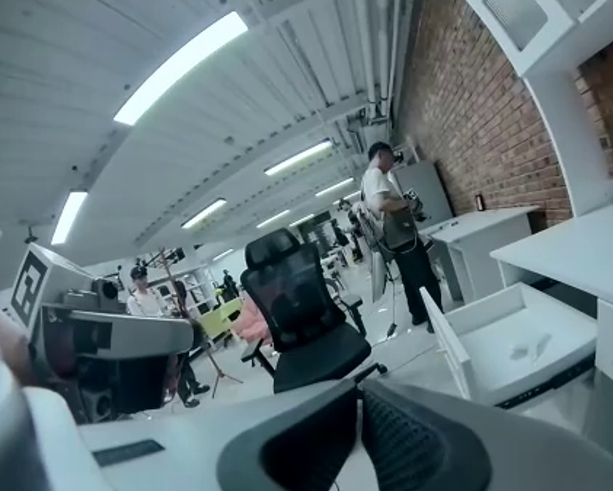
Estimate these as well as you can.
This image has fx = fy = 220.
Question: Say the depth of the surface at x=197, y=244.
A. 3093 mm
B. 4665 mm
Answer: B

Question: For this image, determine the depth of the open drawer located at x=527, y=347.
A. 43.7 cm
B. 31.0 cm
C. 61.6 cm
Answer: B

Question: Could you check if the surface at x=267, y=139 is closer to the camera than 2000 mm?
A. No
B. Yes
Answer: A

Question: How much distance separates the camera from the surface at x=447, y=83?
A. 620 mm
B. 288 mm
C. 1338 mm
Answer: C

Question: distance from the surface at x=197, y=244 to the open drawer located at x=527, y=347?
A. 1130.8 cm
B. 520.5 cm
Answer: B

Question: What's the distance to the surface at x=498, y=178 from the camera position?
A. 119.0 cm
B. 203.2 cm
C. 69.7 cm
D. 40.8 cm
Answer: A

